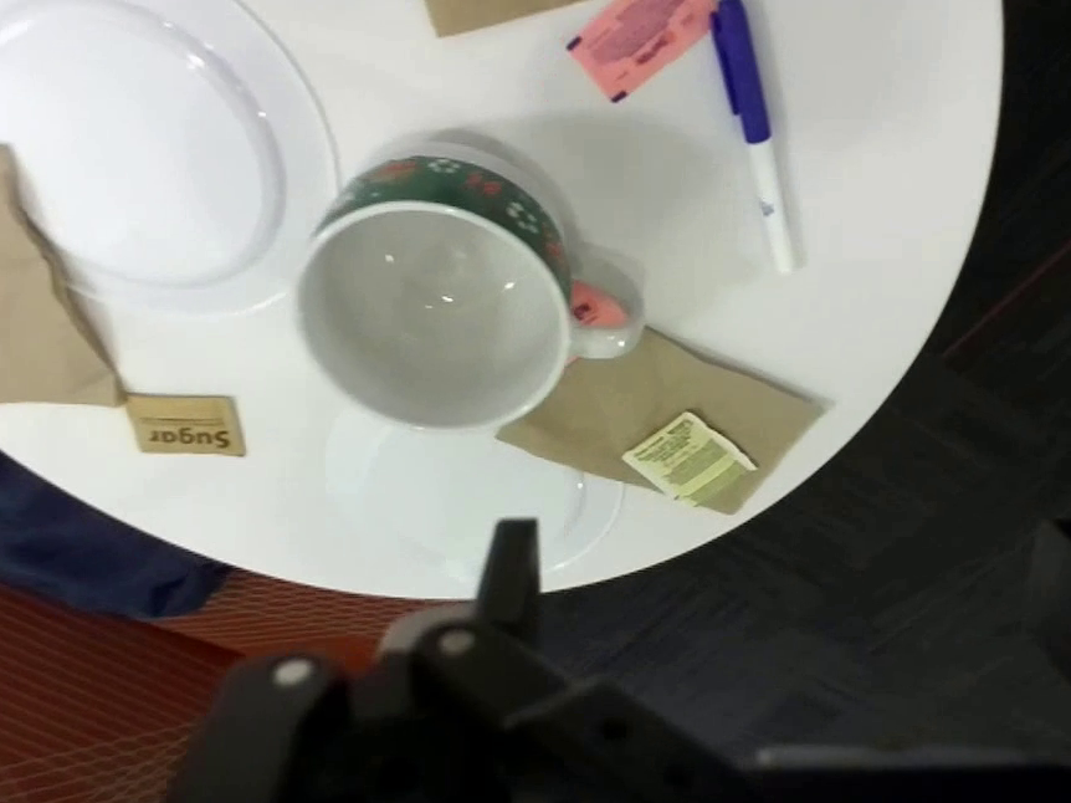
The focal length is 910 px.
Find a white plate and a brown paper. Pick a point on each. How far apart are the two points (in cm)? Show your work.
White plate: pixel (424, 486), depth ≈ 57.1 cm
Brown paper: pixel (618, 399), depth ≈ 52.1 cm
Gap across the image ≈ 13.2 cm
Depth gap = 57.1 − 52.1 = 5.0 cm
Total distance = √(gap across the image² + depth gap²) = √(13.2² + 5.0²) = 14.1 cm
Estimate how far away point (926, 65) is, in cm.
40.6
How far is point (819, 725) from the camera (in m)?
2.03
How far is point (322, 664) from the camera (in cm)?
11.0
